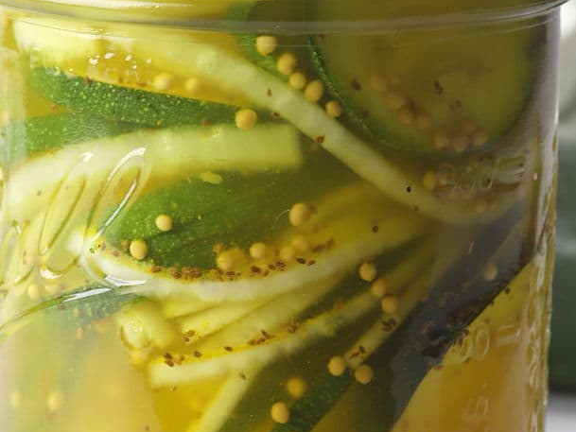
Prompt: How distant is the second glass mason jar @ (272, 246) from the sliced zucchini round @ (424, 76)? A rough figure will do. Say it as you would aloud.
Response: thirty-three millimetres

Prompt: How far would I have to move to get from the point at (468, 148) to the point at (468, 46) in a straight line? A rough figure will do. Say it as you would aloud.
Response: fifteen millimetres

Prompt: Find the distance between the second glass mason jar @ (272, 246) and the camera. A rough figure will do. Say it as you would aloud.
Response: five hundred eight millimetres

